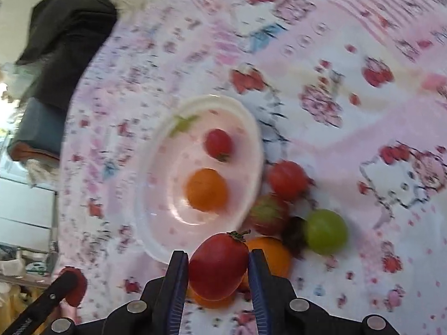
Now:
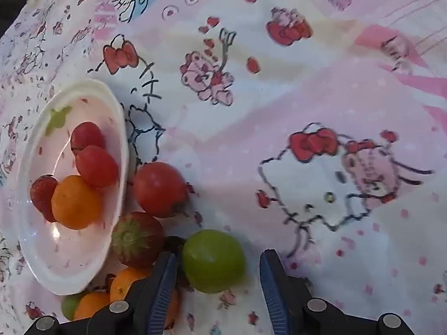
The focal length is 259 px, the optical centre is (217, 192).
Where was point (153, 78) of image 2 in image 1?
[279, 101]
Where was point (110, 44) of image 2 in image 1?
[238, 70]
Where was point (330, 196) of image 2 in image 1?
[405, 185]
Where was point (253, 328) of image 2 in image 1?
[349, 282]
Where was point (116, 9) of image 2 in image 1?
[235, 40]
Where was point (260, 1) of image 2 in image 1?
[357, 51]
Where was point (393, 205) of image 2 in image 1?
[443, 193]
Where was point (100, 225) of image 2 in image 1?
[223, 212]
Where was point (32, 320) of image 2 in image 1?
[127, 294]
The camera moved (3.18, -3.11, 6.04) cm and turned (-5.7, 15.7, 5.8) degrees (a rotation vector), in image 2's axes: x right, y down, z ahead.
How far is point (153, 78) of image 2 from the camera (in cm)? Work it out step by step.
In image 1: (279, 101)
Lens distortion: too large to triangulate
Depth ≈ 17.7 cm
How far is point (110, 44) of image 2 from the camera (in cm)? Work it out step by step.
In image 1: (238, 70)
Lens distortion: too large to triangulate
Depth ≈ 19.0 cm
